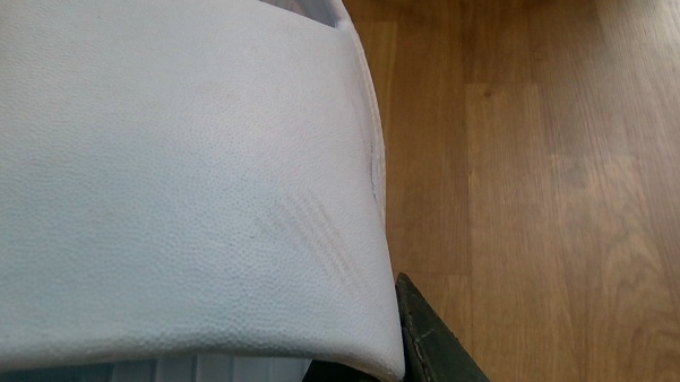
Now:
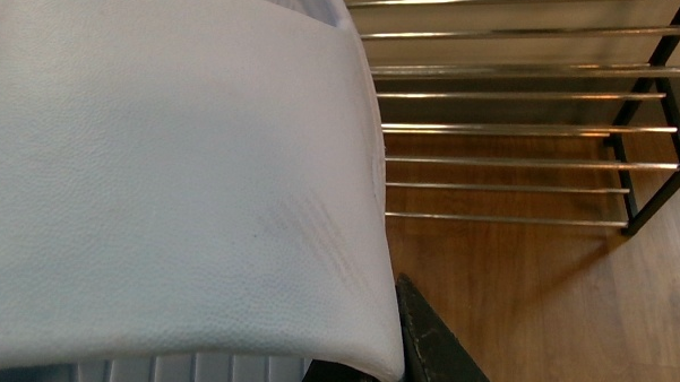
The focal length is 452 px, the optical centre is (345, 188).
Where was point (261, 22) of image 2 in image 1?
moved
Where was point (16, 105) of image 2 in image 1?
moved
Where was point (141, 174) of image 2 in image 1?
moved
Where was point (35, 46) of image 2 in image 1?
moved
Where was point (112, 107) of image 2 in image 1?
moved
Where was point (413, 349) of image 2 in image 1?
on the gripper
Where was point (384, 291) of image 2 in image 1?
on the gripper
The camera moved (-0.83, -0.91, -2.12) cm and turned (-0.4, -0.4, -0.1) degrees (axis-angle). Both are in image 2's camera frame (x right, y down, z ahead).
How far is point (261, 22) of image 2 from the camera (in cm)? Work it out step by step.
Match in image 1: it moved, so can't triangulate
Depth ≈ 8.4 cm
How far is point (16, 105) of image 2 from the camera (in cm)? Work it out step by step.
Match in image 1: it moved, so can't triangulate
Depth ≈ 6.3 cm
